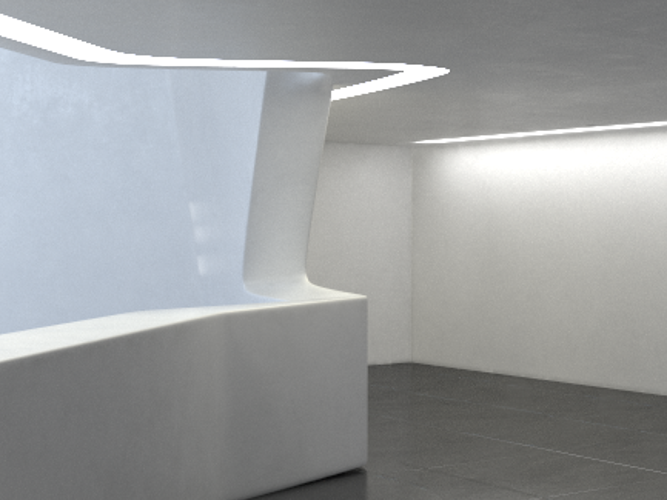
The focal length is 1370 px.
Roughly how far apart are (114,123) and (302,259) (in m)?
4.09

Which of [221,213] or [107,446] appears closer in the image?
[107,446]

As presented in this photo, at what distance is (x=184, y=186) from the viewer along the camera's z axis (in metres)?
17.7

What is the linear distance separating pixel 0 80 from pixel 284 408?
8.69 m

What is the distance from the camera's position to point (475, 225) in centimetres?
2281

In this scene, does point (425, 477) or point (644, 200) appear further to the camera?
point (644, 200)

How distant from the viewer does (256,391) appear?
1234 centimetres

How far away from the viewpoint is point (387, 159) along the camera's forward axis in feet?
78.9

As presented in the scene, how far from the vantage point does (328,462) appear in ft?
43.3

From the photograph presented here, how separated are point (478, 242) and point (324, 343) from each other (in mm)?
10007

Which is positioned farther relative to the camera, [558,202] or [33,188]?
[558,202]

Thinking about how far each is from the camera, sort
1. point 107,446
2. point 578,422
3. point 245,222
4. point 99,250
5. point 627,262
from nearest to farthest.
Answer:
point 107,446
point 245,222
point 578,422
point 99,250
point 627,262

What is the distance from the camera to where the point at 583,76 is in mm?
12917

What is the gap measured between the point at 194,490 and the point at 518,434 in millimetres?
5589

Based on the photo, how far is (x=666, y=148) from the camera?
19147 millimetres

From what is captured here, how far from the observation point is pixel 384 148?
24.0 meters

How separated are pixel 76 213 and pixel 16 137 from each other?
147 centimetres

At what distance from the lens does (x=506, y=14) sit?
30.9 feet

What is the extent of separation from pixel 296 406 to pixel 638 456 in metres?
3.85

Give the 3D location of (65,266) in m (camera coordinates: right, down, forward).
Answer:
(-3.54, 0.22, 18.78)

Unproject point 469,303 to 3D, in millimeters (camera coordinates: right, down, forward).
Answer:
(2289, 911, 22977)

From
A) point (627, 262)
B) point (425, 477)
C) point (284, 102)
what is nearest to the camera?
point (425, 477)

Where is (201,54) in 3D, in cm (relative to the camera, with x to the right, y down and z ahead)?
(-104, -155, 1100)
